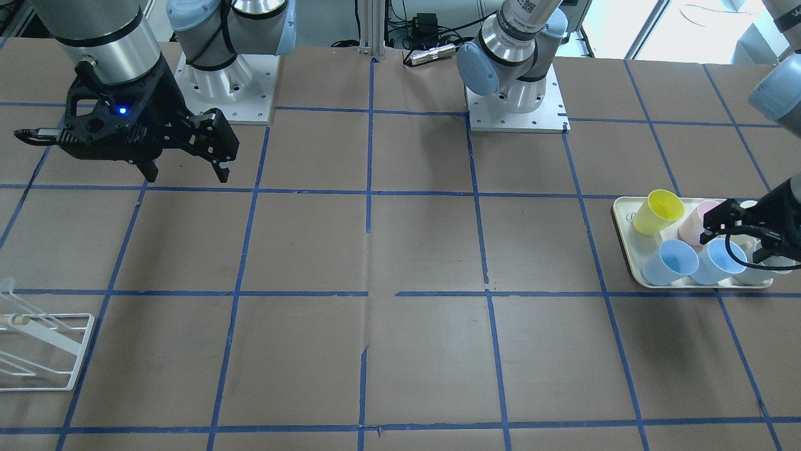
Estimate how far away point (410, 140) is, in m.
1.048
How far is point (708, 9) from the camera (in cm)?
266.7
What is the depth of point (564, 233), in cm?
94.3
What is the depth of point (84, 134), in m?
0.384
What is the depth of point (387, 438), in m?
0.726
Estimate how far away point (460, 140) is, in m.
1.057
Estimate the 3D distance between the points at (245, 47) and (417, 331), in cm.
70.2
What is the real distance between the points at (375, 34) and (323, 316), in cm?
74.9
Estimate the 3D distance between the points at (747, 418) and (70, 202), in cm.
137.7
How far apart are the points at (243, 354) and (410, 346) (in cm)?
30.3
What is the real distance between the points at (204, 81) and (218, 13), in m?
0.177
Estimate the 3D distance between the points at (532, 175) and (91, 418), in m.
0.974
